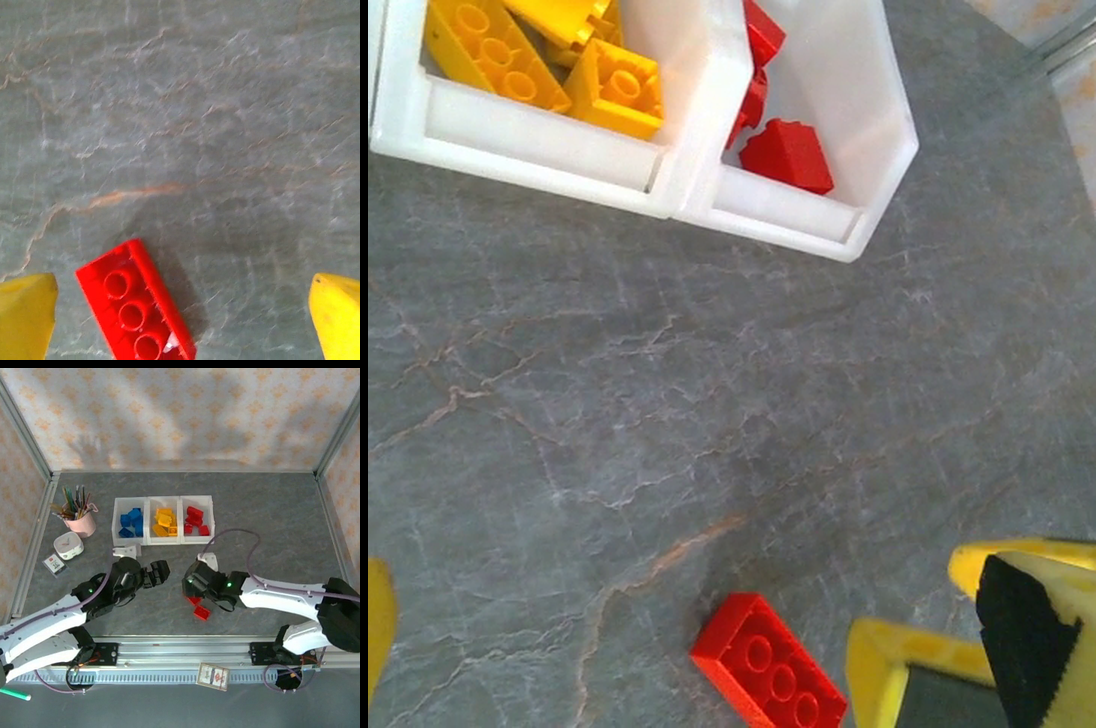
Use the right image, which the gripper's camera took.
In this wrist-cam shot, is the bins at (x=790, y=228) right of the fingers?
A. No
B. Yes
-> B.
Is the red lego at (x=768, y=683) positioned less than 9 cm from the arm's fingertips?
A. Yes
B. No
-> B.
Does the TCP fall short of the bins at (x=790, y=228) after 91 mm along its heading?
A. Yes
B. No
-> A.
